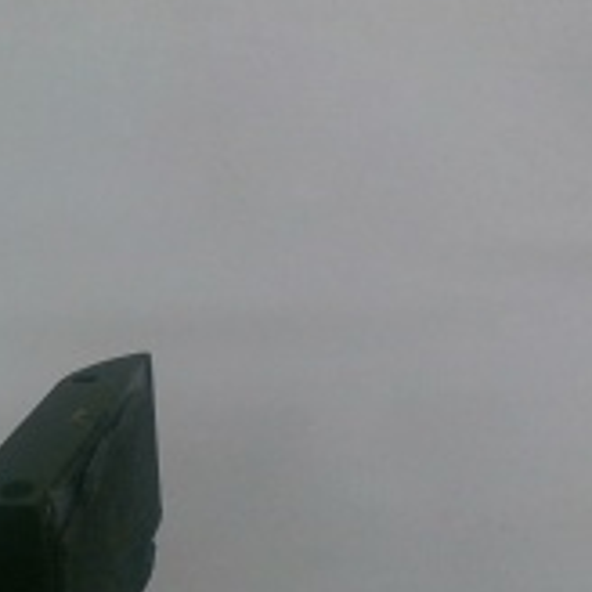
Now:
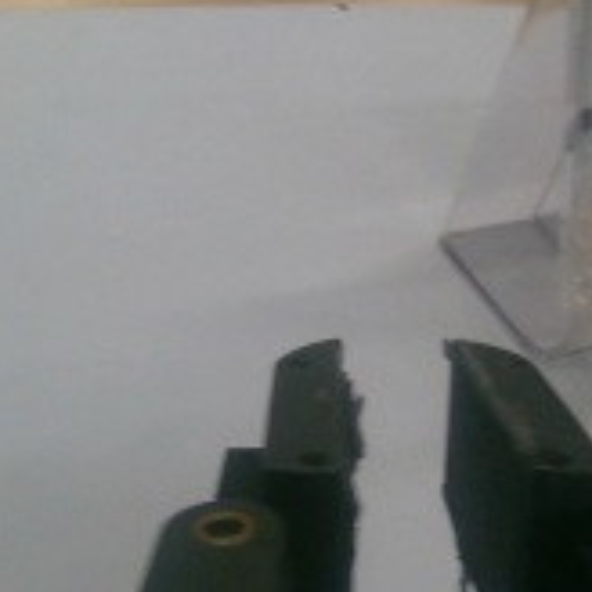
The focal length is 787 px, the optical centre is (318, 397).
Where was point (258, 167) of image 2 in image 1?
[557, 115]
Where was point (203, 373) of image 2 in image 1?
[514, 311]
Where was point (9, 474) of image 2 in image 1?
[340, 380]
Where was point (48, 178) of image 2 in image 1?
[360, 107]
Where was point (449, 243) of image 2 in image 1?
out of view
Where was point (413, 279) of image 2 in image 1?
out of view
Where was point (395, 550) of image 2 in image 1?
out of view
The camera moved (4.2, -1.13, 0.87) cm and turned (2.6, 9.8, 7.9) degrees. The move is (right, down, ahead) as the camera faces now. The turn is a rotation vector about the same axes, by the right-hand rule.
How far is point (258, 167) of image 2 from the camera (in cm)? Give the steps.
In image 1: (557, 115)
Lens distortion: small
Corrected for the turn = (557, 115) rotated by (-2.6, -9.8, -7.9) degrees = (378, 143)
Parallax in x = 378 - 258 = 120 px
Pixels from centre = 378 - 318 = 60 px
Depth = (focal length * move right - pixels from centre * move ahead) / parallax = (787 * 4.2 - 60 * 0.87) / 120 = (3305.4 - 52.2) / 120 = 3253.2 / 120 = 27.1 cm
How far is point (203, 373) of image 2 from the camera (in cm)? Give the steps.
In image 1: (514, 311)
Lens distortion: small
Corrected for the turn = (514, 311) rotated by (-2.6, -9.8, -7.9) degrees = (365, 333)
Parallax in x = 365 - 203 = 162 px
Pixels from centre = 365 - 318 = 47 px
Depth = (focal length * move right - pixels from centre * move ahead) / parallax = (787 * 4.2 - 47 * 0.87) / 162 = (3305.4 - 40.89) / 162 = 3264.51 / 162 = 20.2 cm
